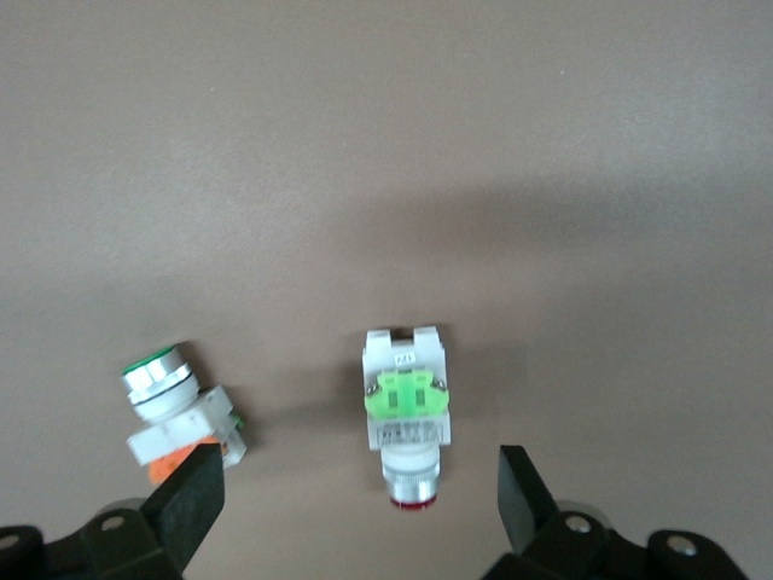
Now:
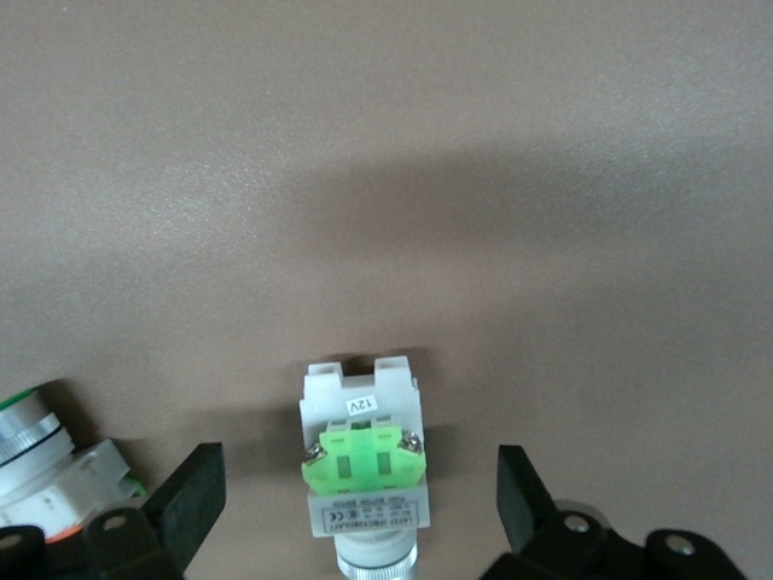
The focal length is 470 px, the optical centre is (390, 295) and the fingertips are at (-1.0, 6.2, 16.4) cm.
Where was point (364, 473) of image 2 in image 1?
[406, 403]
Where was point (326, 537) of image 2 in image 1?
[378, 449]
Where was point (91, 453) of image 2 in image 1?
[211, 393]
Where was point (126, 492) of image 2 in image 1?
[231, 423]
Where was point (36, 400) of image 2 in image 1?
[176, 353]
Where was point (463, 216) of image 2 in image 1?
[476, 231]
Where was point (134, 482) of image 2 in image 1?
[236, 417]
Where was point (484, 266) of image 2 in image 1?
[491, 265]
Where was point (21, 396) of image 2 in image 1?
[166, 351]
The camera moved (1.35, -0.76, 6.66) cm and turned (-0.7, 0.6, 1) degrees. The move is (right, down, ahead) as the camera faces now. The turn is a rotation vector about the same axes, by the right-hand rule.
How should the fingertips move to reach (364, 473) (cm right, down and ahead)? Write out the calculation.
Match in image 1: (406, 403)
Lens distortion: small
With the camera's turn undone = (406, 403) rotated by (0.7, -0.6, -1) degrees = (403, 397)
Parallax in y = 397 − 473 = -76 px
Pixels from centre = 397 − 295 = 102 px
Depth = (focal length × move down − pixels from centre × move ahead) ÷ parallax = (470 × (-0.76) − 102 × 6.66) ÷ (-76) = (-357.2 − 679.32) ÷ (-76) = -1036.52 ÷ (-76) = 13.6 cm
Right of the camera = (x − centre x) × depth ÷ focal length = (364 − 390) × 13.6 ÷ 470 = -0.8 cm
Down from the camera = (y − centre y) × depth ÷ focal length = (473 − 295) × 13.6 ÷ 470 = 5.2 cm
Offset = (right, down, depth) − fingertips = (-0.8, 5.2, 13.6) − (-1.0, 6.2, 16.4) = (0.2, -1.0, -2.8) cm
Between the fingers? maybe
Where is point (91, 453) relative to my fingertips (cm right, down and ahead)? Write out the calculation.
Match in image 1: (211, 393)
Lens distortion: small
With the camera's turn undone = (211, 393) rotated by (0.7, -0.6, -1) degrees = (207, 391)
Parallax in x = 207 − 91 = 116 px
Pixels from centre = 207 − 390 = -183 px
Depth = (focal length × move right − pixels from centre × move ahead) ÷ parallax = (470 × 1.35 − (-183) × 6.66) ÷ 116 = (634.5 − (-1218.78)) ÷ 116 = 1853.28 ÷ 116 = 16.0 cm
Right of the camera ≈ -10.4 cm
Down from the camera ≈ 5.4 cm
Offset = (right, down, depth) − fingertips = (-10.4, 5.4, 16.0) − (-1.0, 6.2, 16.4) = (-9.4, -0.8, -0.4) cm
Between the fingers? no
